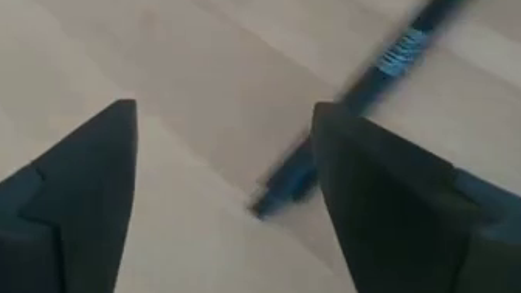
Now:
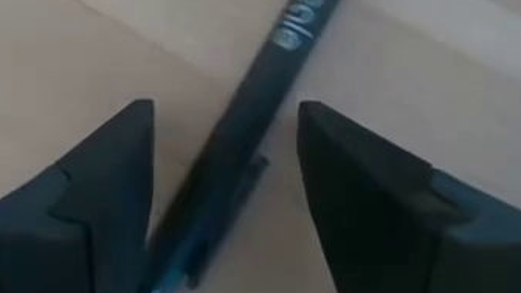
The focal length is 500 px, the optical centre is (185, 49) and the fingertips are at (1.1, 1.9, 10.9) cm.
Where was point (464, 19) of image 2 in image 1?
out of view
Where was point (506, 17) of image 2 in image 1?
out of view
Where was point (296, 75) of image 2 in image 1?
[394, 94]
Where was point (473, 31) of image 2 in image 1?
out of view
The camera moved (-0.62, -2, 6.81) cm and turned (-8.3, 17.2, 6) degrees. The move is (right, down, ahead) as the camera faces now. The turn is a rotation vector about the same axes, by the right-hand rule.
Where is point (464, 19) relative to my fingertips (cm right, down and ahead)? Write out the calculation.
Same point in image 1: out of view, so can't triangulate
Estimated depth ≈ 10.7 cm
Right of the camera = (x - centre x) · depth / focal length = (464 - 185) · 10.7 / 500 = 6.0 cm
Down from the camera = (y - centre y) · depth / focal length = (19 - 49) · 10.7 / 500 = -0.6 cm
From the fingertips = (right, down, depth) - fingertips = (6.0, -0.6, 10.7) - (1.1, 1.9, 10.9) = (4.9, -2.5, -0.2) cm
Would the fingertips close on that exact spot? no
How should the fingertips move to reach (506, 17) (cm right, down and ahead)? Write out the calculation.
Same point in image 1: out of view, so can't triangulate
Estimated depth ≈ 10.6 cm
Right of the camera = (x - centre x) · depth / focal length = (506 - 185) · 10.6 / 500 = 6.8 cm
Down from the camera = (y - centre y) · depth / focal length = (17 - 49) · 10.6 / 500 = -0.7 cm
From the fingertips = (right, down, depth) - fingertips = (6.8, -0.7, 10.6) - (1.1, 1.9, 10.9) = (5.7, -2.6, -0.3) cm
Would the fingertips close on that exact spot? no
